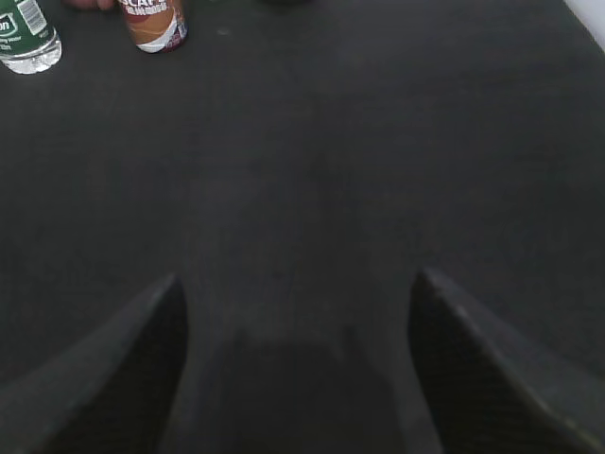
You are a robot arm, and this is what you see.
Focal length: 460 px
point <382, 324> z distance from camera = 26 cm.
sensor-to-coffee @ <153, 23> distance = 38 cm.
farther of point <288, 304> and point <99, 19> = Point <99, 19>.
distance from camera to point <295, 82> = 39 cm.
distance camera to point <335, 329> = 25 cm.
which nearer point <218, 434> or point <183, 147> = Point <218, 434>.
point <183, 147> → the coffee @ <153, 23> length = 11 cm.
